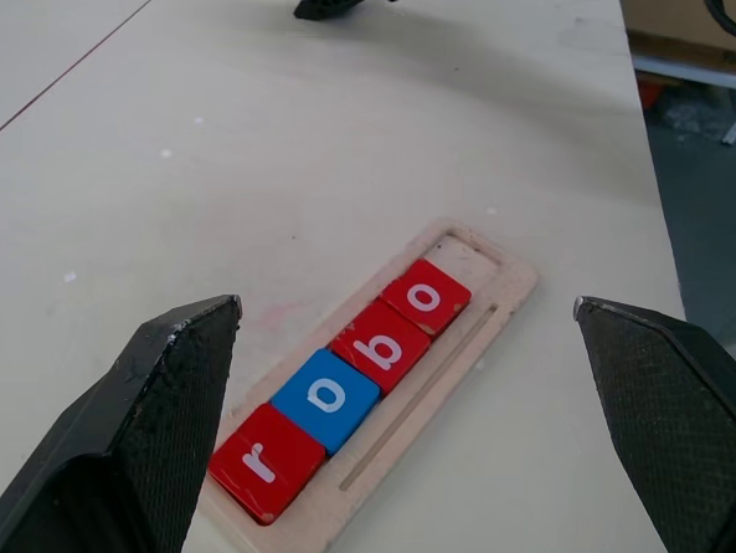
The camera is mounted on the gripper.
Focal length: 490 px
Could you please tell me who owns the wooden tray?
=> I'm afraid I can't tell who owns the tray from the photo.
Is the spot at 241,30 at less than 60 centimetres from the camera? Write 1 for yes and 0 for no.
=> 1
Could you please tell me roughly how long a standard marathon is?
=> A standard marathon is about 42.2 kilometres long.
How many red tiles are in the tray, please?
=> There are three red tiles in the tray.
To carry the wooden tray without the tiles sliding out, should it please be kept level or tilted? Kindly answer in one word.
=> Level
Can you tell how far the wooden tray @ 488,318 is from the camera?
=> ~21.7 centimetres
